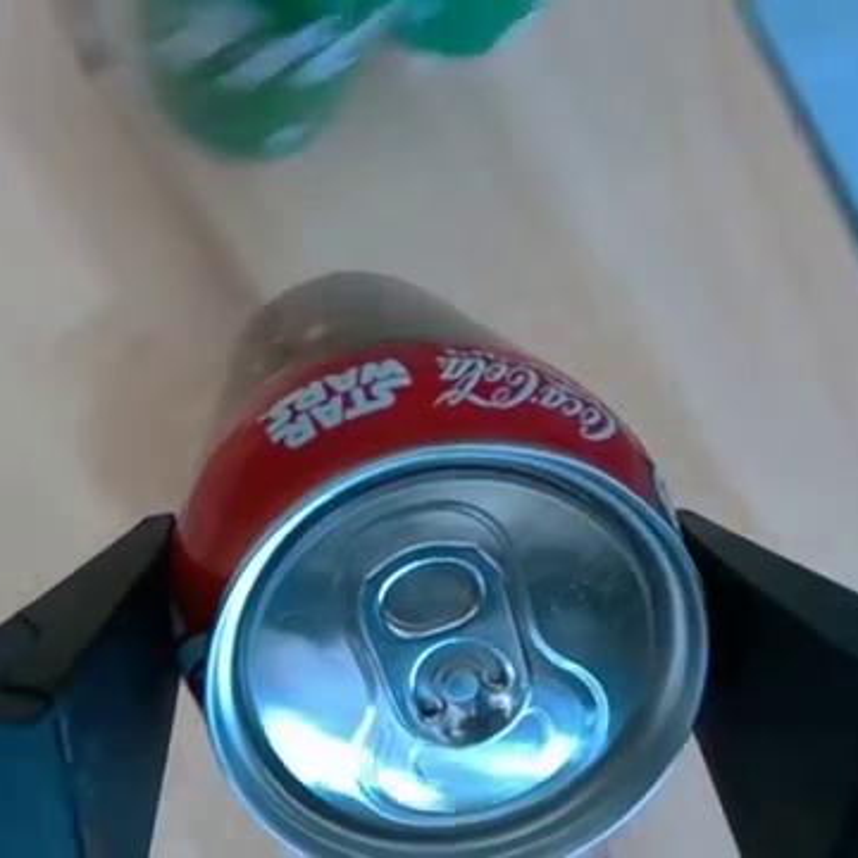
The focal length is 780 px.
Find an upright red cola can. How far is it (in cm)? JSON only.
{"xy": [427, 594], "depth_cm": 8.3}
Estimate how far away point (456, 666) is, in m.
0.084
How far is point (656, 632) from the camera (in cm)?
8.5
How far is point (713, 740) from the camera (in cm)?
9.0
